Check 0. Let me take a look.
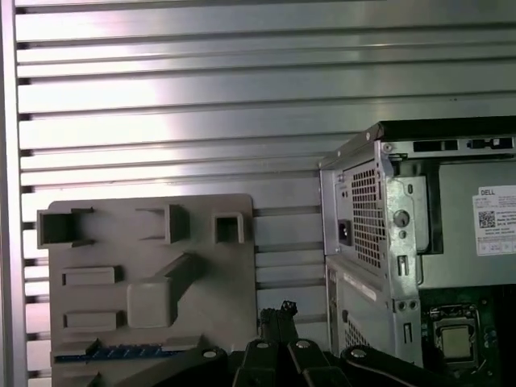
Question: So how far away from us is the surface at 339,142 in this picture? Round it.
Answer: The distance between the lens and the surface at 339,142 is 0.35 meters.

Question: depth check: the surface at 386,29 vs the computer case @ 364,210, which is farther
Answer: Of the surface at 386,29 and the computer case @ 364,210, the camera is farther from the surface at 386,29.

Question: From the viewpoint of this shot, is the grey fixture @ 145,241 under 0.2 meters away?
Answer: no

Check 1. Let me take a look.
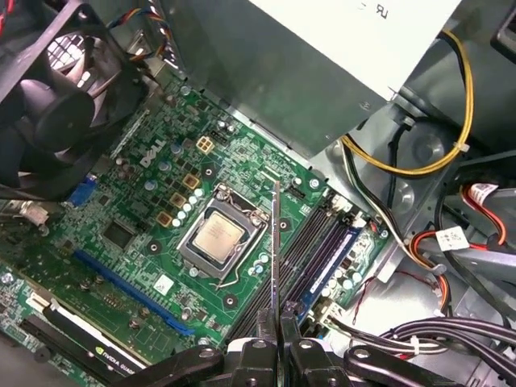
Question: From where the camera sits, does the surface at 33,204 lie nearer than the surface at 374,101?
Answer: no

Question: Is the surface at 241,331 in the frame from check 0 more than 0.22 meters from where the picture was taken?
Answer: yes

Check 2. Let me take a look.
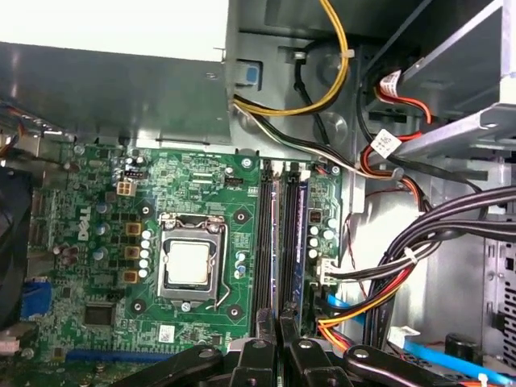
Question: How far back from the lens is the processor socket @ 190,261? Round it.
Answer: From where the picture was taken, the processor socket @ 190,261 is about 0.25 meters away.

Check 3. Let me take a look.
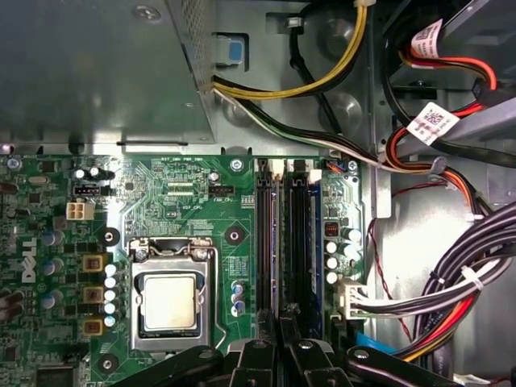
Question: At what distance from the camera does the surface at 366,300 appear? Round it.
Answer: The camera is separated from the surface at 366,300 by 0.17 meters.

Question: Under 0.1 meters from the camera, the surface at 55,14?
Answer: yes

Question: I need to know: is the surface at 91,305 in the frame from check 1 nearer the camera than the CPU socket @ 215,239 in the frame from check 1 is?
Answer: yes

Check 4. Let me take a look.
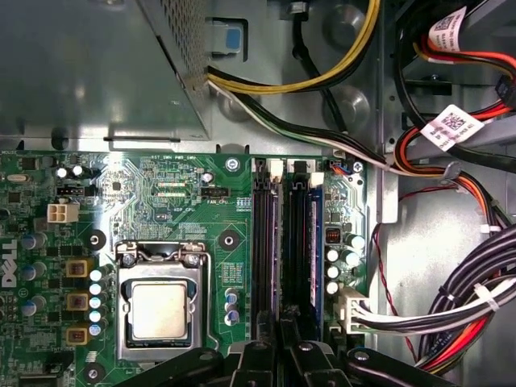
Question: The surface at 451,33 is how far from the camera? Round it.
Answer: The distance between the lens and the surface at 451,33 is 0.13 meters.

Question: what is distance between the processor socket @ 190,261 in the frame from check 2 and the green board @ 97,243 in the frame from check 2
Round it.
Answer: The real-world distance between the processor socket @ 190,261 in the frame from check 2 and the green board @ 97,243 in the frame from check 2 is approximately 0.07 meters.

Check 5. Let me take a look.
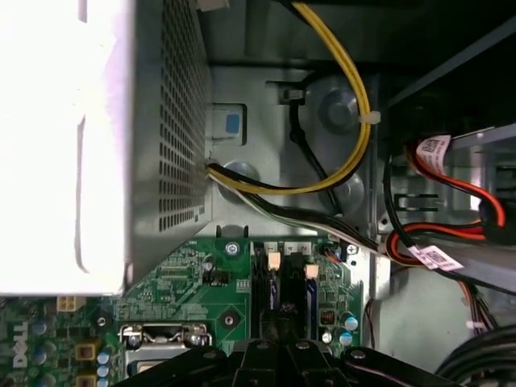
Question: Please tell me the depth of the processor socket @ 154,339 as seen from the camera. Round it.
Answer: The estimated depth of the processor socket @ 154,339 from the camera is 0.19 meters.

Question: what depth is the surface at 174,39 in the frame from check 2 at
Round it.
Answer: Relative to the camera, the surface at 174,39 in the frame from check 2 sits at a depth of 0.12 meters.

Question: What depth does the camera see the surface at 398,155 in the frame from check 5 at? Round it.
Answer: The distance between the lens and the surface at 398,155 in the frame from check 5 is 0.19 meters.

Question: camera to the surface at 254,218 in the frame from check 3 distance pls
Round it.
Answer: The surface at 254,218 in the frame from check 3 lies at roughly 0.19 meters from the camera.

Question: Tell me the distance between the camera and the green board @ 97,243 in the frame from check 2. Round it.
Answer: Relative to the camera, the green board @ 97,243 in the frame from check 2 sits at a depth of 0.25 meters.

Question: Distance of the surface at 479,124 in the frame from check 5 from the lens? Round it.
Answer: Looking through the camera, the surface at 479,124 in the frame from check 5 is about 0.13 meters away.

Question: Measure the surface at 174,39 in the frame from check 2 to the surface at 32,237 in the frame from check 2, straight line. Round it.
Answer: The distance separating the surface at 174,39 in the frame from check 2 and the surface at 32,237 in the frame from check 2 is roughly 0.21 meters.

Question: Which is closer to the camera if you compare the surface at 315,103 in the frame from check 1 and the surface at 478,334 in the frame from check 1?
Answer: Comparing the surface at 315,103 in the frame from check 1 and the surface at 478,334 in the frame from check 1, the smaller distance from the camera belongs to the surface at 315,103 in the frame from check 1.

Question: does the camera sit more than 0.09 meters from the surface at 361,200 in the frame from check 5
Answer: yes

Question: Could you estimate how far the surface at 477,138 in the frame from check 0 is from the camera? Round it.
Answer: The surface at 477,138 in the frame from check 0 lies at roughly 0.19 meters from the camera.

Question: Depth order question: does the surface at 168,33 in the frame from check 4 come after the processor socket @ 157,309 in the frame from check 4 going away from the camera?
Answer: no

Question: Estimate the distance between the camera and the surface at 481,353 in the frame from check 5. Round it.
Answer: The estimated depth of the surface at 481,353 in the frame from check 5 from the camera is 0.15 meters.

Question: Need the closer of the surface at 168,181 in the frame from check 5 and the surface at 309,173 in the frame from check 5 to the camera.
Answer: Weighing the surface at 168,181 in the frame from check 5 against the surface at 309,173 in the frame from check 5 for camera distance, the nearer is the surface at 168,181 in the frame from check 5.

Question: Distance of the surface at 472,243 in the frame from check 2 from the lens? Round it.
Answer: The scene depth at the surface at 472,243 in the frame from check 2 is 0.29 meters.

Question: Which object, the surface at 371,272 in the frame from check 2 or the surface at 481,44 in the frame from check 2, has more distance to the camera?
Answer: Of the surface at 371,272 in the frame from check 2 and the surface at 481,44 in the frame from check 2, the camera is farther from the surface at 371,272 in the frame from check 2.

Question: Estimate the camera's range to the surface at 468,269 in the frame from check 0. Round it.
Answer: The depth of the surface at 468,269 in the frame from check 0 is 0.19 meters.

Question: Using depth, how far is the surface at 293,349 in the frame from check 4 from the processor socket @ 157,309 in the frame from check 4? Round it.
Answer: The vector from the surface at 293,349 in the frame from check 4 to the processor socket @ 157,309 in the frame from check 4 has a length of 0.10 meters.

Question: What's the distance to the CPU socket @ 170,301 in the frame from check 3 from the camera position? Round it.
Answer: From where the picture was taken, the CPU socket @ 170,301 in the frame from check 3 is about 0.19 meters away.

